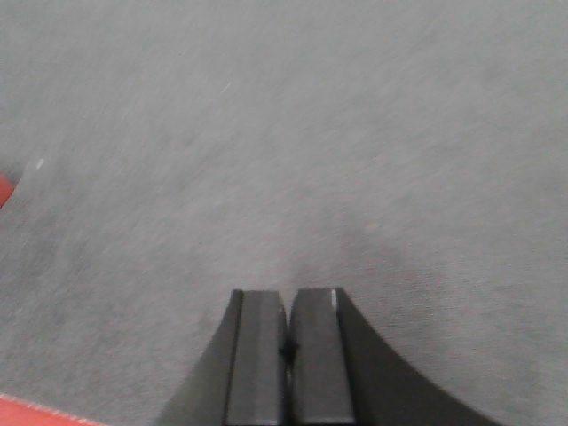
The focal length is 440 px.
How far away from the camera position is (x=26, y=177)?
29.9cm

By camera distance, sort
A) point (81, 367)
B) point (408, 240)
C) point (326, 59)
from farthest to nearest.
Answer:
point (326, 59) → point (408, 240) → point (81, 367)

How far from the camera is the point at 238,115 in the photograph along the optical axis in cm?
32.1

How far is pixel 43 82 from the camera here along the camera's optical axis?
35.0 centimetres

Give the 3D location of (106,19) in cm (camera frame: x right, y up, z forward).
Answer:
(-15.6, 15.8, 39.1)

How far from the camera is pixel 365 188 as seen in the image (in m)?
0.28

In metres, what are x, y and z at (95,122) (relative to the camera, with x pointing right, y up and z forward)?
(-0.137, 0.055, 0.323)

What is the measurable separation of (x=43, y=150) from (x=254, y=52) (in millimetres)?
174

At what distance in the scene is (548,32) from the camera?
358 mm

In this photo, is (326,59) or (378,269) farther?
(326,59)

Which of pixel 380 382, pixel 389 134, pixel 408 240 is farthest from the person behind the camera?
pixel 389 134

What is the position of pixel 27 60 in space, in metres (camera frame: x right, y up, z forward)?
(-0.212, 0.114, 0.367)

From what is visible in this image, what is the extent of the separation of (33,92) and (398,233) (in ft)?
0.97

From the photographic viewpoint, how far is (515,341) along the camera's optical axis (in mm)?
227

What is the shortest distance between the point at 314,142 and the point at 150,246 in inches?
5.05

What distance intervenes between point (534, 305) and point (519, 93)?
16.2cm

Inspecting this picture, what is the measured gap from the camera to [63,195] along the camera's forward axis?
0.948 feet

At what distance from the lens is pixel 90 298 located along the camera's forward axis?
0.25 metres

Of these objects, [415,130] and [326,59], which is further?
[326,59]

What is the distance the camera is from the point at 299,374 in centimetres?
8.2

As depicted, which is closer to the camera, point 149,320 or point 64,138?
point 149,320

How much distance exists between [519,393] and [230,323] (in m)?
0.18

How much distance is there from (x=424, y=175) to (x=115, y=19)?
0.979 ft
